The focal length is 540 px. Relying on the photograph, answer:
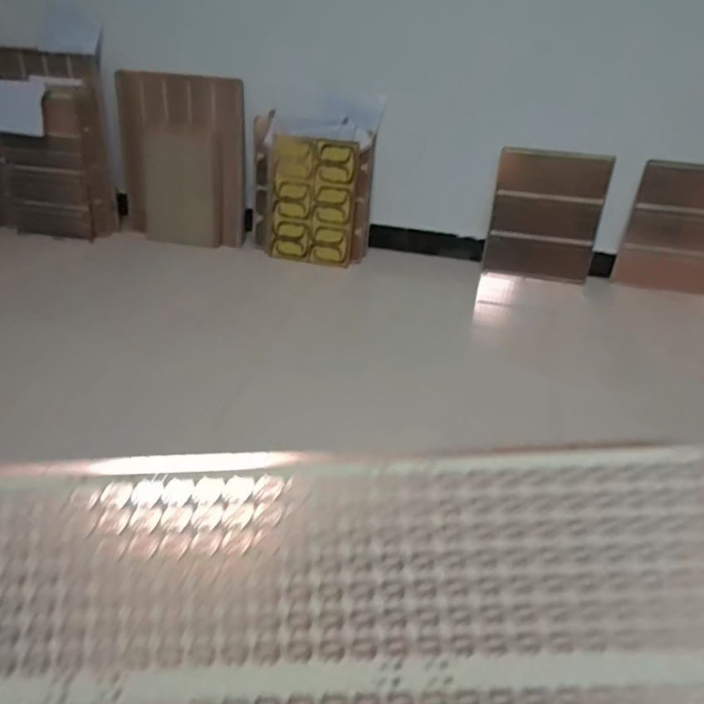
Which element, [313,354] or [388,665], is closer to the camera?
[388,665]

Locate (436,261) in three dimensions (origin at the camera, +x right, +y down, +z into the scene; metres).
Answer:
(0.300, -0.321, 1.934)

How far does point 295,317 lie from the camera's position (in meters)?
1.92

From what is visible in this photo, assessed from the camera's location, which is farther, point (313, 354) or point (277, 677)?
point (313, 354)

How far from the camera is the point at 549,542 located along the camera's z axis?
28.8 centimetres

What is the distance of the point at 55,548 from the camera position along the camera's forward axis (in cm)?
29.1

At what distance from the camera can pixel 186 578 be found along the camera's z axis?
0.945 feet

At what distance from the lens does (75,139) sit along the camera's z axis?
188.6cm

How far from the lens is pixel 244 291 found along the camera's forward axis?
199.2cm

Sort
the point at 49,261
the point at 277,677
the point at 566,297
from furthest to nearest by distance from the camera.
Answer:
the point at 49,261 > the point at 566,297 > the point at 277,677

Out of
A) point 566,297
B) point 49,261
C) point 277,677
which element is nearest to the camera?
point 277,677

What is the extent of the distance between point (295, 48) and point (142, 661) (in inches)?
71.40

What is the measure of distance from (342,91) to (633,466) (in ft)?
5.61

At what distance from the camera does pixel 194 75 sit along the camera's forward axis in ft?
5.96

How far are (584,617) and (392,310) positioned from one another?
1721mm

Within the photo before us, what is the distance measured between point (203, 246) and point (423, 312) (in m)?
0.85

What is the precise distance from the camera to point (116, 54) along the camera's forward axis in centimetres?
181.9

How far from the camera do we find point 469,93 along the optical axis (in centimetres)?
171.3

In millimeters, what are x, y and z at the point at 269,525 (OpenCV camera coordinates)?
(-45, 95, 296)

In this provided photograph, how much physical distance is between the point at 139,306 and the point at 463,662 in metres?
2.03

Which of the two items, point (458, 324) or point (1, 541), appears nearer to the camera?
point (1, 541)

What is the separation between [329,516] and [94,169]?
2043mm

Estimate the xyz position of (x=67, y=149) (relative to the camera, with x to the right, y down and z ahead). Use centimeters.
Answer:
(-99.2, -70.8, 189.4)
